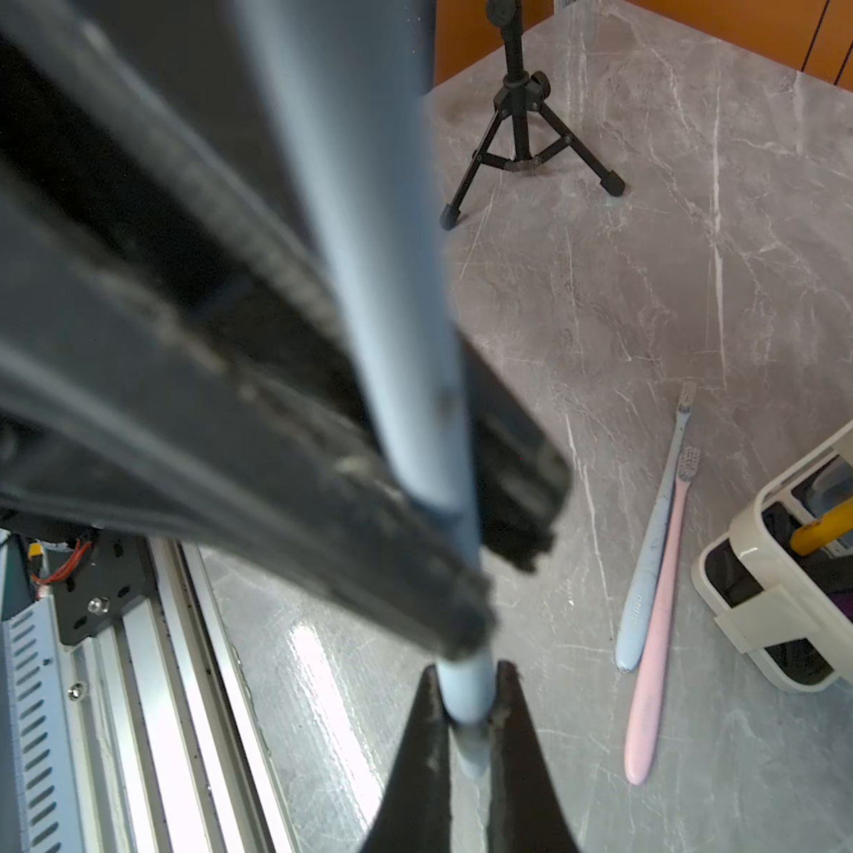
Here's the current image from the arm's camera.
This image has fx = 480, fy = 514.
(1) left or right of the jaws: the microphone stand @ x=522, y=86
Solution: Right
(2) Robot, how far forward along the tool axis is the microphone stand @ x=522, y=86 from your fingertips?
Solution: 419 mm
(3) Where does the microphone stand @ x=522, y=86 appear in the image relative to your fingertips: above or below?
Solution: Above
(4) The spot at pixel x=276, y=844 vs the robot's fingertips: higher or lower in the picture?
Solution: Lower
